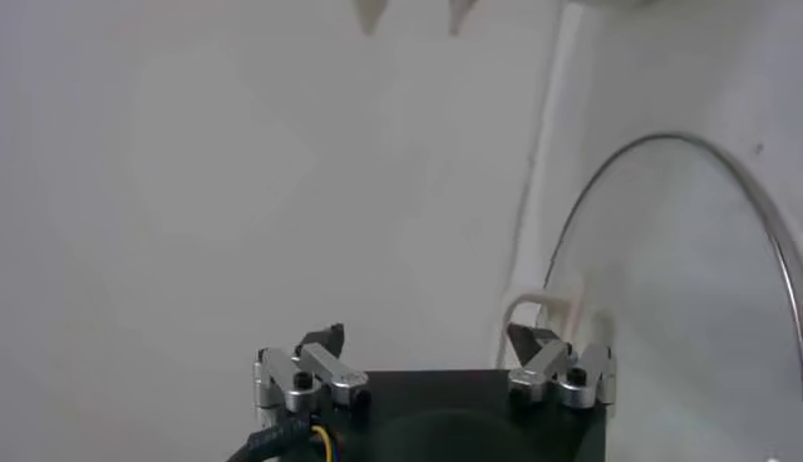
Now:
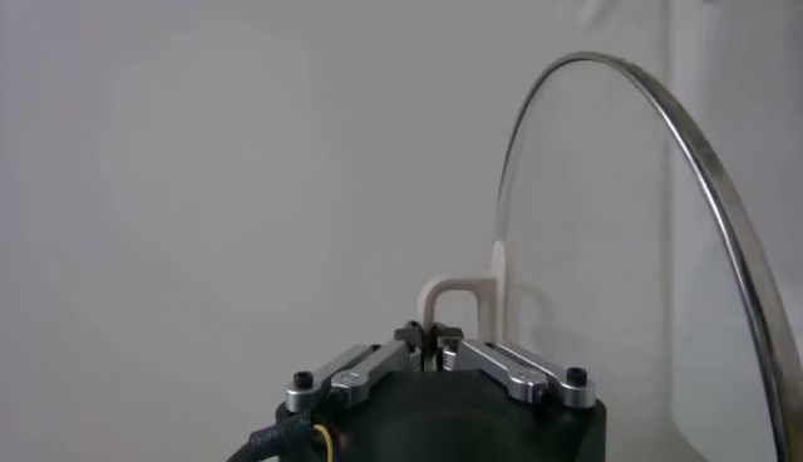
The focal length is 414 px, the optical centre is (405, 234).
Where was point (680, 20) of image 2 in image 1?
[560, 51]
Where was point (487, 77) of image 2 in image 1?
[391, 62]
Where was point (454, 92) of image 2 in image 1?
[359, 69]
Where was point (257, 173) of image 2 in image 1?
[169, 104]
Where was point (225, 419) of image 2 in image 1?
[102, 321]
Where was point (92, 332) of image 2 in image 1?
out of view
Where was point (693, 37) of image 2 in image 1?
[560, 68]
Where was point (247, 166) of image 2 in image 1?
[161, 95]
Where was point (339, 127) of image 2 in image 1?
[251, 78]
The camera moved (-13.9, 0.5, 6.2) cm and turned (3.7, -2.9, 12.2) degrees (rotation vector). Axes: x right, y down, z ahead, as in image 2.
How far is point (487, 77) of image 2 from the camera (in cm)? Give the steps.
In image 1: (391, 62)
Lens distortion: small
Corrected for the turn = (391, 62) rotated by (-3.7, 2.9, -12.2) degrees = (380, 97)
Shift in x = 380 - 487 = -107 px
Pixels from centre = 380 - 405 = -25 px
Depth = (focal length × move right - pixels from centre × move ahead) / shift = (414 × (-13.9) - (-25) × 6.2) / (-107) = (-5754.6 - (-155)) / (-107) = -5599.6 / (-107) = 52.3 cm
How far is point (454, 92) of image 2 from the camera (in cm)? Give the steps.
In image 1: (359, 69)
Lens distortion: small
Corrected for the turn = (359, 69) rotated by (-3.7, 2.9, -12.2) degrees = (351, 111)
Shift in x = 351 - 454 = -103 px
Pixels from centre = 351 - 405 = -54 px
Depth = (focal length × move right - pixels from centre × move ahead) / shift = (414 × (-13.9) - (-54) × 6.2) / (-103) = (-5754.6 - (-334.8)) / (-103) = -5419.8 / (-103) = 52.6 cm
